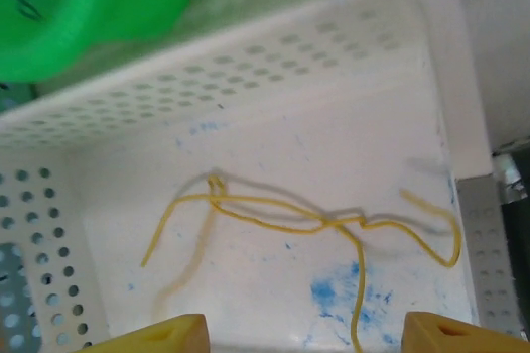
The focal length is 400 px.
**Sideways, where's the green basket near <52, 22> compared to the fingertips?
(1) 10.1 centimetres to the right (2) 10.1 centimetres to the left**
2

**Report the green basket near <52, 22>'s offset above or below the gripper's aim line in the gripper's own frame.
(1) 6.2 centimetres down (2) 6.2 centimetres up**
2

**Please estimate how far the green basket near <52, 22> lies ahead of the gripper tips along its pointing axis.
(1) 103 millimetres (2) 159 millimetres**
1

